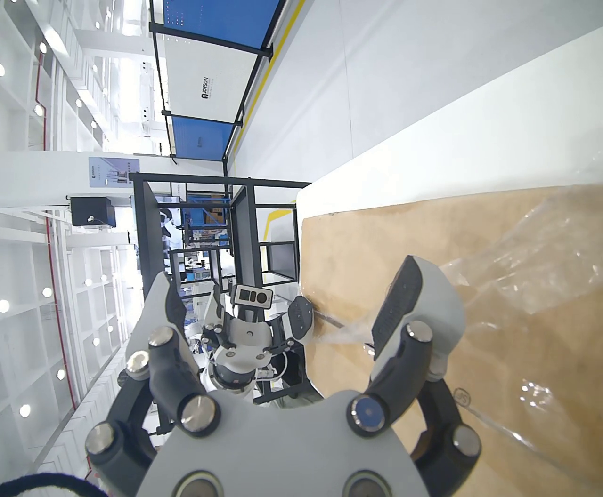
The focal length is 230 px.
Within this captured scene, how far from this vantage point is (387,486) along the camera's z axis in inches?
1.74

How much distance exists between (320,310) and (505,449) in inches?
8.20

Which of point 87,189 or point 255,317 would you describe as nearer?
point 255,317

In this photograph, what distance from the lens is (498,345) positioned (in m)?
0.115

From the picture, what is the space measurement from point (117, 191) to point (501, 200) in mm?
3723

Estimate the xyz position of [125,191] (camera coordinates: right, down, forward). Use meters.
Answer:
(-2.184, -0.744, 2.926)

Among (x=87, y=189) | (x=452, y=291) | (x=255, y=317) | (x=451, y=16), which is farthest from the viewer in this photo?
(x=87, y=189)

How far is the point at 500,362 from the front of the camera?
0.372 ft

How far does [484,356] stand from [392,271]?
0.079 metres

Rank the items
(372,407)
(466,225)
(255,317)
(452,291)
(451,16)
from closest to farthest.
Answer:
(372,407)
(452,291)
(466,225)
(255,317)
(451,16)

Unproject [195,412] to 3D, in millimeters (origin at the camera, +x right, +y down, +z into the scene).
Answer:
(-23, 40, 54)

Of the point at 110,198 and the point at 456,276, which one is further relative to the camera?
the point at 110,198

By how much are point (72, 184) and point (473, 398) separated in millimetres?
3924

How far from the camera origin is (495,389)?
115 millimetres

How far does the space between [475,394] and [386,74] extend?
1.294 meters

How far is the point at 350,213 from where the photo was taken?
0.229 meters

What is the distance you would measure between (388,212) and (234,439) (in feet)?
0.575

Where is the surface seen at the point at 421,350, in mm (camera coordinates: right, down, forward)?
(42, 33, 71)

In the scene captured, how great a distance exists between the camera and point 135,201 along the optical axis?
61.9 cm

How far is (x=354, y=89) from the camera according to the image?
3.885 ft

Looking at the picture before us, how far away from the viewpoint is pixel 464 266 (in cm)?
13.2

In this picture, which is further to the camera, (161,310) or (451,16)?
(451,16)

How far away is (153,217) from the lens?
0.738m
